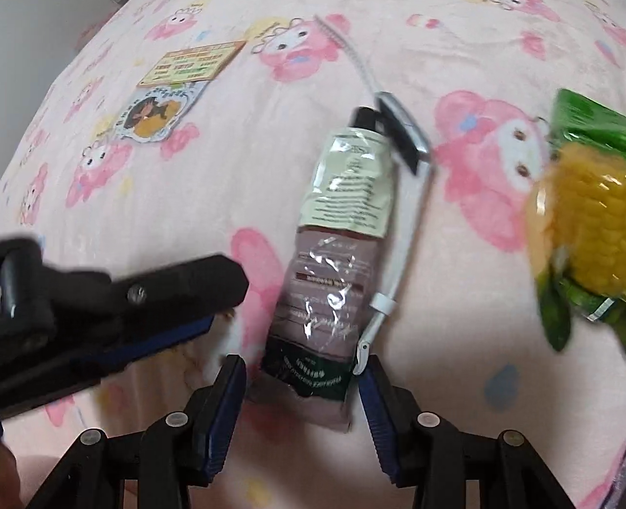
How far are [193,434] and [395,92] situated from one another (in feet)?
0.560

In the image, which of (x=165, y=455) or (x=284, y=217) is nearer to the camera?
(x=165, y=455)

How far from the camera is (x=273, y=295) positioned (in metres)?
0.129

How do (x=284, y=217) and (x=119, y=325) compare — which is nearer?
(x=119, y=325)

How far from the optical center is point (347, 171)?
0.398ft

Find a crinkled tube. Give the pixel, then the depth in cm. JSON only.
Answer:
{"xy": [333, 253], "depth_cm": 11.4}

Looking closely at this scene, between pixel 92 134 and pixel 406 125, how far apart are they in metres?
0.293

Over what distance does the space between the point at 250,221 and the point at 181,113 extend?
0.383ft

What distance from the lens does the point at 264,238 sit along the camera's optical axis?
0.138 metres

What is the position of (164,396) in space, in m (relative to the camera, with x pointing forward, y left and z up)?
(0.129, 0.077, -0.072)

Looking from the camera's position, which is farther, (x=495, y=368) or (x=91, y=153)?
(x=91, y=153)

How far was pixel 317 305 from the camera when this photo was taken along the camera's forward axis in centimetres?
11.0

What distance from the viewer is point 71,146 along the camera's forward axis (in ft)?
0.800

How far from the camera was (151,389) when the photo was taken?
13.2 cm

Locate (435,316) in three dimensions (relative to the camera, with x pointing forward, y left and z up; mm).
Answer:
(107, -47, -23)

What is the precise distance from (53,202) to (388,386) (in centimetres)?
33.3

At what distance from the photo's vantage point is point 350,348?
104 mm

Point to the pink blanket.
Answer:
[476,23]

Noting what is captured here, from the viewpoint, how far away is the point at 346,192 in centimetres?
11.9
